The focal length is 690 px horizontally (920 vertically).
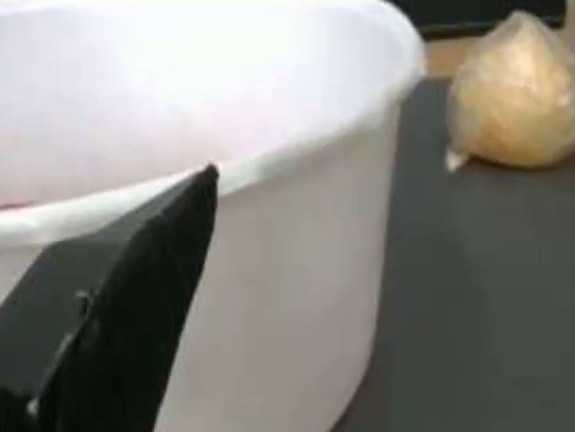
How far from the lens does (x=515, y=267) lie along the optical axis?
29.8 cm

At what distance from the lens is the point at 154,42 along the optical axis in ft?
1.119

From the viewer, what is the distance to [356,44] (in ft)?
0.921

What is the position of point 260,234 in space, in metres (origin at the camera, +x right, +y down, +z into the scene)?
(-0.006, 0.003, 0.171)

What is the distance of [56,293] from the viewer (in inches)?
3.80

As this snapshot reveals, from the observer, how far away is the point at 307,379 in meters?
0.206

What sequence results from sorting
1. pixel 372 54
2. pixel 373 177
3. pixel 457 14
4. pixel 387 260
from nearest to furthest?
pixel 373 177 < pixel 372 54 < pixel 387 260 < pixel 457 14

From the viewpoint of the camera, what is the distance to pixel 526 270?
11.69 inches

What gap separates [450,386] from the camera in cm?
24.5

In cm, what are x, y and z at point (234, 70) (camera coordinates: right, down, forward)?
(-2.3, -5.2, 33.2)

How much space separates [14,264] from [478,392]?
0.157 metres

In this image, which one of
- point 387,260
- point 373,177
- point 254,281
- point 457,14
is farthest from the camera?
point 457,14

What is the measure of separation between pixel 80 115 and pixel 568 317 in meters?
0.231

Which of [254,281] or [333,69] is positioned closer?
[254,281]

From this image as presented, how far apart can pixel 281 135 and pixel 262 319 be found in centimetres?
14.3

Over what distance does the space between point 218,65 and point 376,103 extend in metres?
0.165

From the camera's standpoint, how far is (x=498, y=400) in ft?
0.768

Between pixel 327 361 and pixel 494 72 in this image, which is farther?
pixel 494 72

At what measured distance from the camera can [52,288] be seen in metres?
0.098

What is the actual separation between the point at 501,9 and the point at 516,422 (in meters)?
0.466

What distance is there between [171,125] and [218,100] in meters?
0.024

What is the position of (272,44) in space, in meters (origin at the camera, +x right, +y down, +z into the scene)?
(-0.005, -0.060, 0.321)

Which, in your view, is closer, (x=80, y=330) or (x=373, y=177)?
(x=80, y=330)
